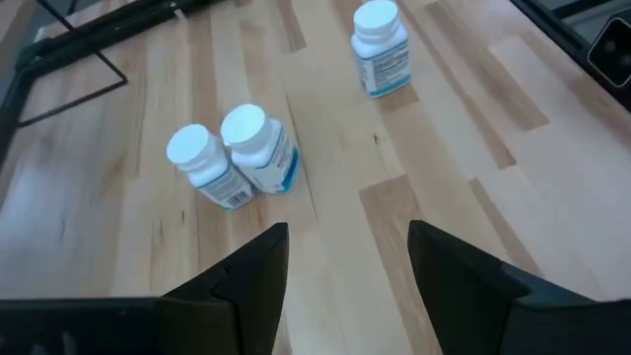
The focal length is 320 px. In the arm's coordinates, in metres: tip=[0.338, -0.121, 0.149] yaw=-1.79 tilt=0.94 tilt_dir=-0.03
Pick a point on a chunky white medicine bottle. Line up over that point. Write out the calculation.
Chunky white medicine bottle: pixel (266, 156)
Going straight down, the gripper lands at: (386, 315)
Offset right in the image ≈ -0.080 m
Offset up in the image ≈ 0.117 m
Image right, in the arm's axes = (cos(yaw), sin(yaw)) = (cos(-1.79), sin(-1.79)) = (-0.217, -0.976)
Image up, in the arm's axes = (-sin(yaw), cos(yaw)) = (0.976, -0.217)
Move = offset right × image right + offset up × image up = -0.080 × (-0.217, -0.976) + 0.117 × (0.976, -0.217) = (0.132, 0.053) m
Goal = tip + move = (0.338, -0.121) + (0.132, 0.053) = (0.470, -0.068) m
Length of the move = √(0.132² + 0.053²) = 0.142 m
Lined up before moving (within 0.02 m)? 0.142 ≥ 0.02, so no
